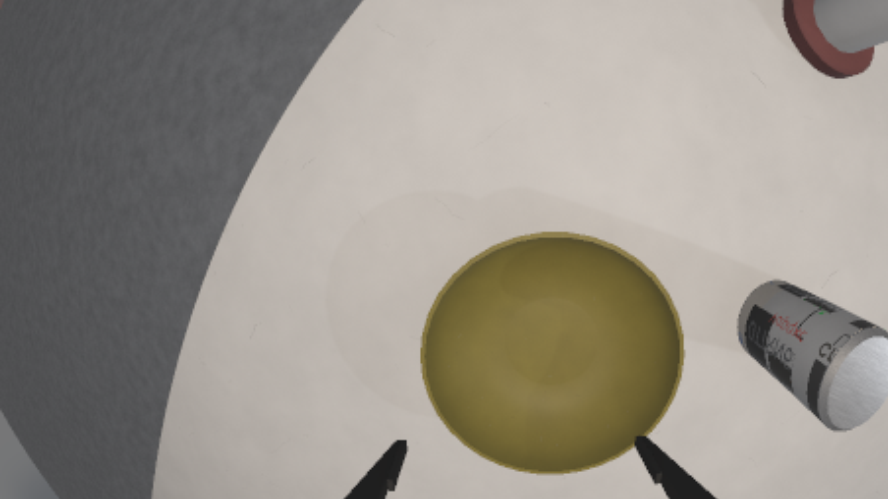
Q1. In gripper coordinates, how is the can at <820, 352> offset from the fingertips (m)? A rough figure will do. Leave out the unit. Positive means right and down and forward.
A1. [0.17, -0.02, 0.03]

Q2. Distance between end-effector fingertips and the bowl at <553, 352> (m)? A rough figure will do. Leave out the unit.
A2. 0.16

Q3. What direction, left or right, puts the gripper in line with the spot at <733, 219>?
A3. right

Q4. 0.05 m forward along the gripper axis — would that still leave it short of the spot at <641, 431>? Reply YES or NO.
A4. YES.

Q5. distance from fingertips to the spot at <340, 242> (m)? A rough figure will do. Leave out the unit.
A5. 0.22

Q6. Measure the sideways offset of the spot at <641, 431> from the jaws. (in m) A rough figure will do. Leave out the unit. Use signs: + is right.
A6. 0.09

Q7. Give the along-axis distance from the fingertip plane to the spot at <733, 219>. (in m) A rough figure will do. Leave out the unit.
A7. 0.14

